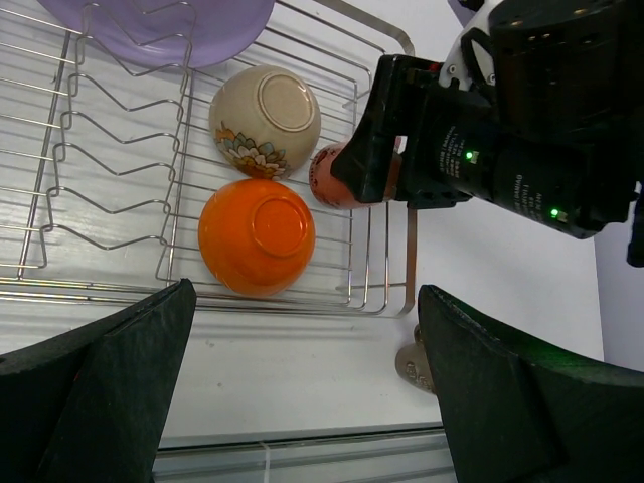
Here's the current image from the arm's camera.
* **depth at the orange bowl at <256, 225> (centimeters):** 33.8
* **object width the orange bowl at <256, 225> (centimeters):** 10.9
